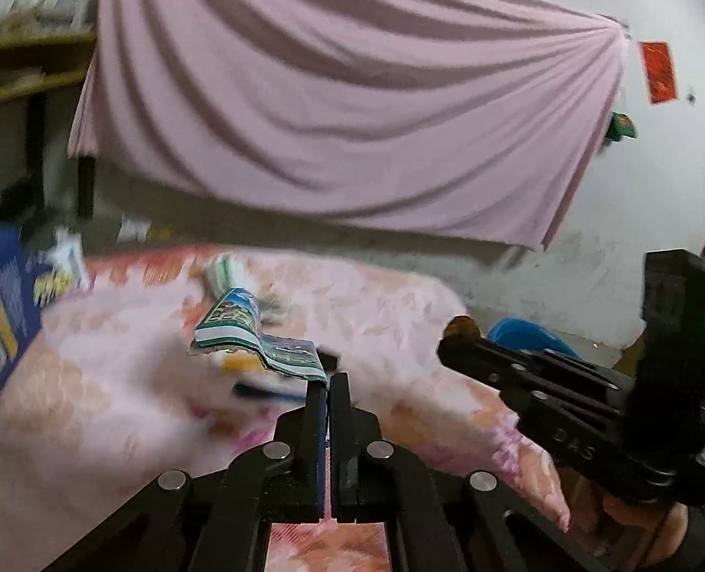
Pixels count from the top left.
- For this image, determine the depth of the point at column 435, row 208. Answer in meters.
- 1.104 meters.
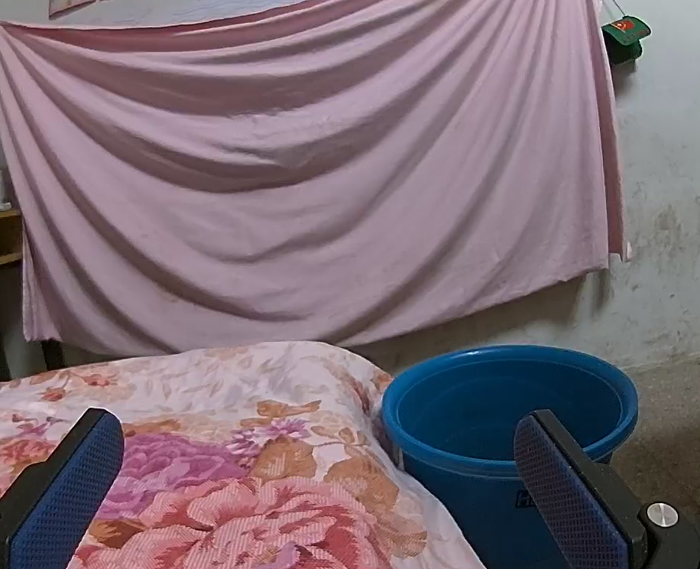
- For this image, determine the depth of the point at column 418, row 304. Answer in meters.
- 1.244 meters.
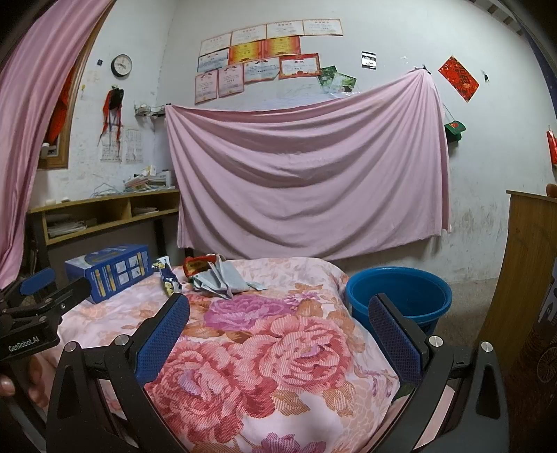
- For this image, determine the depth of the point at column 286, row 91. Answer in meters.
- 1.167 meters.
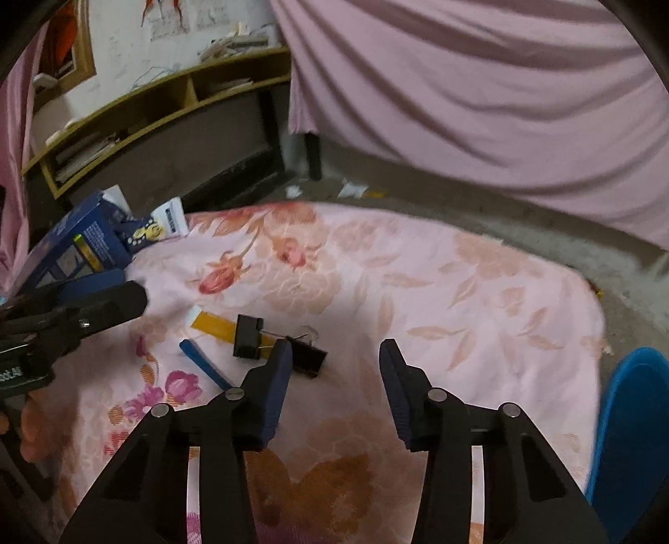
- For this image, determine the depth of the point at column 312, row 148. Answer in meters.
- 1.156 meters.
